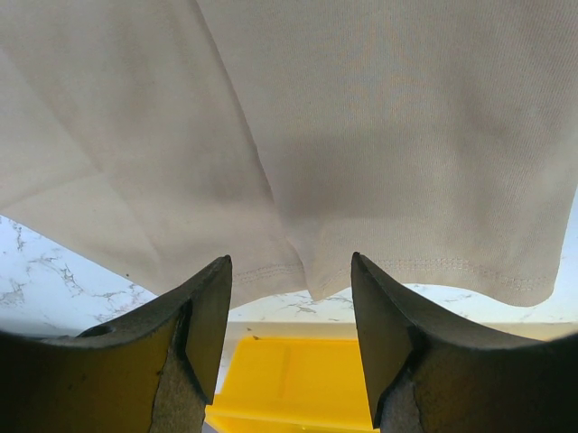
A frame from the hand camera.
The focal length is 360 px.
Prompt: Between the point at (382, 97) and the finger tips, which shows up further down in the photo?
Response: The finger tips.

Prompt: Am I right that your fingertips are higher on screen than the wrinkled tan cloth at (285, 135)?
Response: No.

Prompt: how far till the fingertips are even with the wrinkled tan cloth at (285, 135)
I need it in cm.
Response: 4.3 centimeters.

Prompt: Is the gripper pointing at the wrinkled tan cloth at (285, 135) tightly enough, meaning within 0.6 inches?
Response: No.

